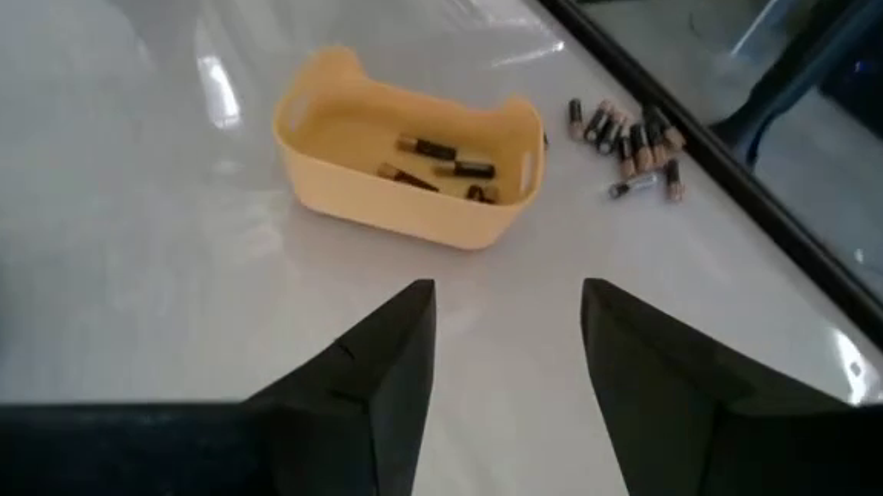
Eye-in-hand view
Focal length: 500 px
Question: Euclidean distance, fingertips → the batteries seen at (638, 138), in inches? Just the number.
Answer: 13.9

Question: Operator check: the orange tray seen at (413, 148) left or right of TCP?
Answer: left

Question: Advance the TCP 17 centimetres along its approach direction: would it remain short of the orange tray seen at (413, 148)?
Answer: Yes

